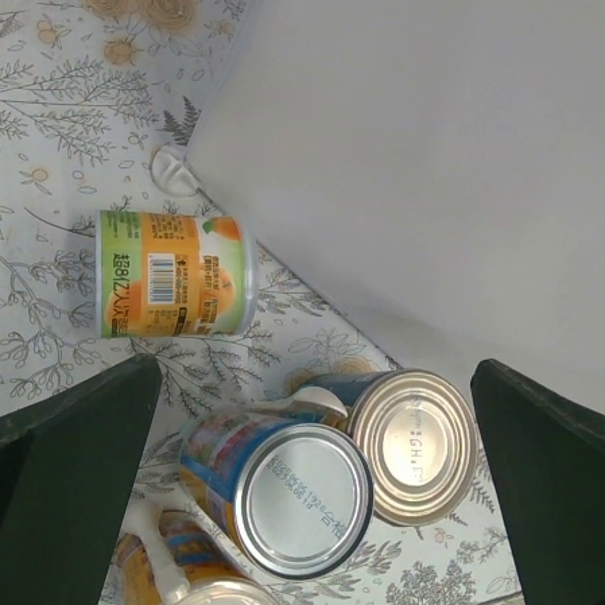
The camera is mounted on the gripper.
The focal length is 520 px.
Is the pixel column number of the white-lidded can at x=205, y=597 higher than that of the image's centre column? no
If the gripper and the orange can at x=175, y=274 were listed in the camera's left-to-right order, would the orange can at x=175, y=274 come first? yes
